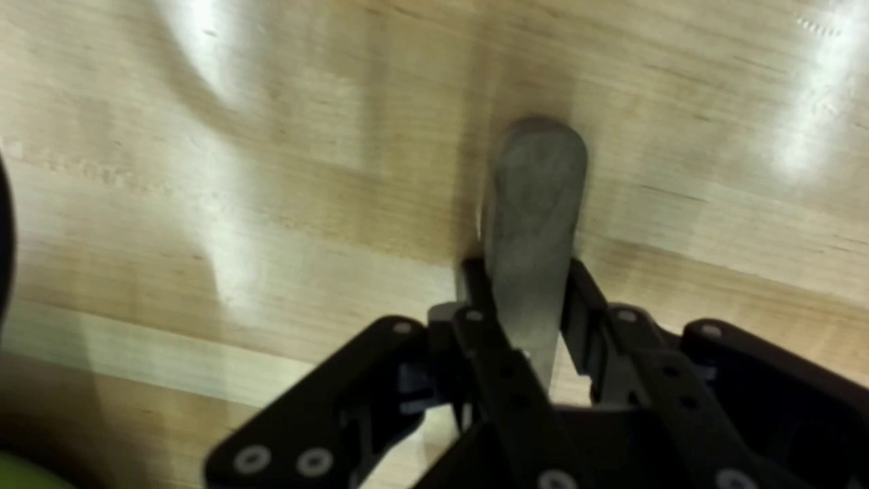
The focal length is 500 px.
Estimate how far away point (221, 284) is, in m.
0.173
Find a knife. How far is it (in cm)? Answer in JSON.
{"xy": [536, 203], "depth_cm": 14.4}
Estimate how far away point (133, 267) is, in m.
0.170
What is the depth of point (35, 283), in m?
0.172
